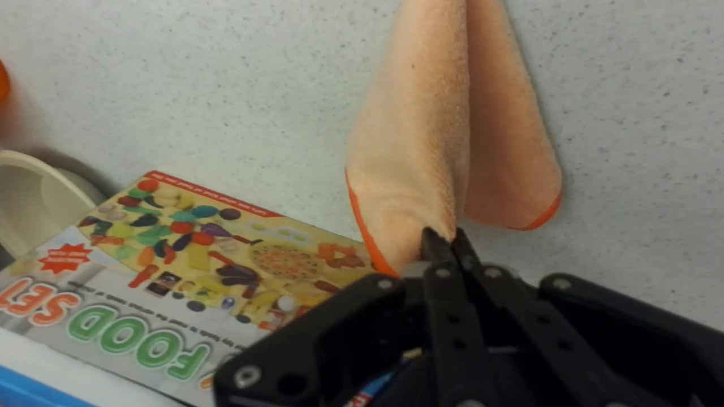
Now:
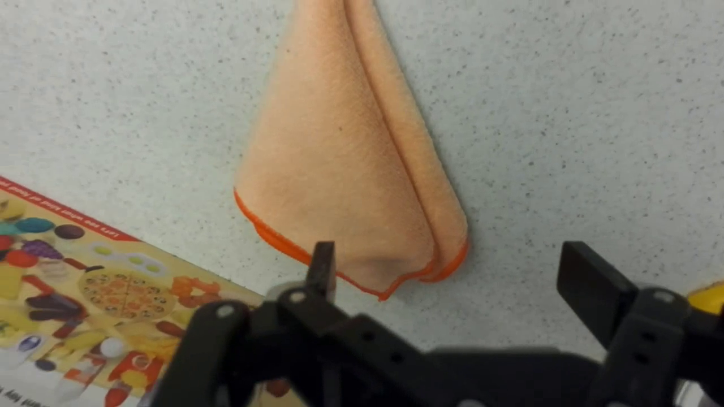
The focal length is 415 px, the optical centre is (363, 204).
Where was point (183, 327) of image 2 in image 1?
[337, 285]
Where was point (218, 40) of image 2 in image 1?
[338, 27]
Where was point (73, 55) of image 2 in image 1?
[217, 63]
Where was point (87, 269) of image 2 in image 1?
[251, 243]
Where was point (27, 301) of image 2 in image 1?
[217, 271]
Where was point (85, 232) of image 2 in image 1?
[241, 213]
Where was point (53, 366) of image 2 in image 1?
[249, 319]
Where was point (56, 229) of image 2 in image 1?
[220, 213]
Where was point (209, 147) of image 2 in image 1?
[337, 126]
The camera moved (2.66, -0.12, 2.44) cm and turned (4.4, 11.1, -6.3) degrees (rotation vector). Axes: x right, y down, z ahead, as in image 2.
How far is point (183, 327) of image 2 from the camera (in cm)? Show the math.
In image 1: (337, 285)
Lens distortion: small
Without the rotation = (337, 285) rotated by (-4.4, -11.1, 6.3) degrees = (242, 314)
Parallax in x = 242 − 183 = 59 px
Pixels from centre = 242 − 363 = -121 px
Depth = (focal length × move right − pixels from centre × move ahead) / parallax = (415 × 2.66 − (-121) × 2.44) / 59 = (1103.9 − (-295.24)) / 59 = 1399.14 / 59 = 23.7 cm
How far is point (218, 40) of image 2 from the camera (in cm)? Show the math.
In image 1: (338, 27)
Lens distortion: small
Without the rotation = (338, 27) rotated by (-4.4, -11.1, 6.3) degrees = (276, 53)
Parallax in x = 276 − 218 = 58 px
Pixels from centre = 276 − 363 = -87 px
Depth = (focal length × move right − pixels from centre × move ahead) / parallax = (415 × 2.66 − (-87) × 2.44) / 58 = (1103.9 − (-212.28)) / 58 = 1316.18 / 58 = 22.7 cm
